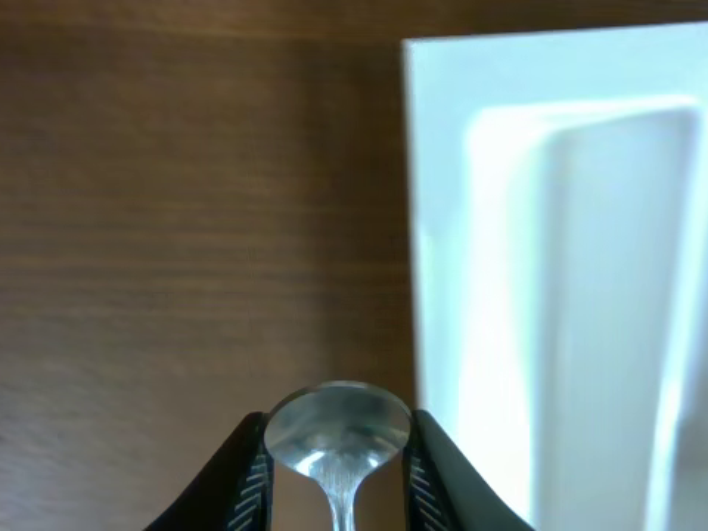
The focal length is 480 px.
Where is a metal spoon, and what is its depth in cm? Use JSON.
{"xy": [338, 422], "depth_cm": 9.7}
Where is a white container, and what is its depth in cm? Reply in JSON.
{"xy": [611, 142], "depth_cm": 18.6}
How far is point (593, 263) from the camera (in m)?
0.202
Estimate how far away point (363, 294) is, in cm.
19.5
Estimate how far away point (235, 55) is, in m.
0.165
